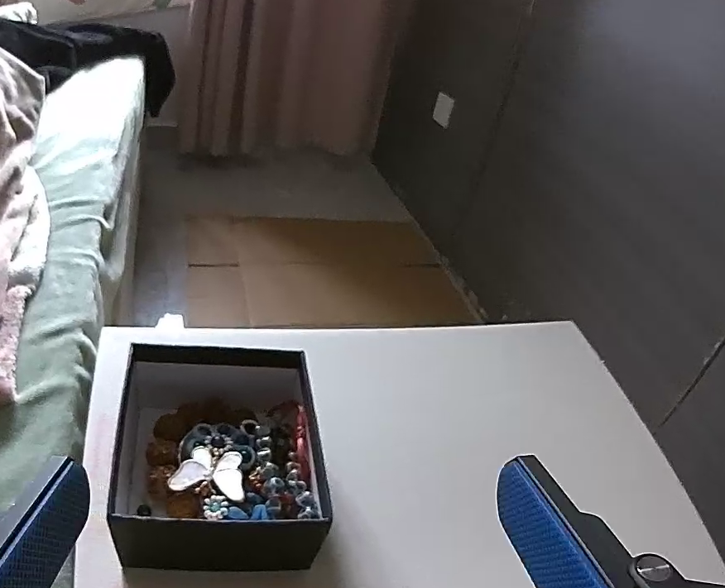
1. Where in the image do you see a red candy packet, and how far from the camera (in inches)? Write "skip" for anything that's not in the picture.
skip
